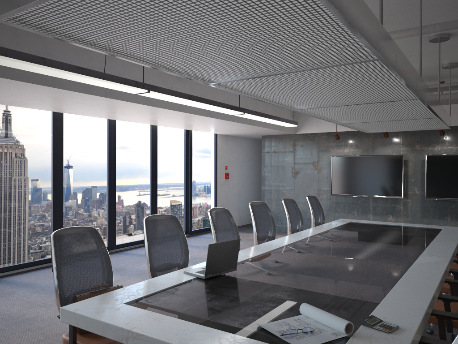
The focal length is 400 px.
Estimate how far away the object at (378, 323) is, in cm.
217.8
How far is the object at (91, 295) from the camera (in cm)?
288.3
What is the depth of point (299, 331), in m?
2.032
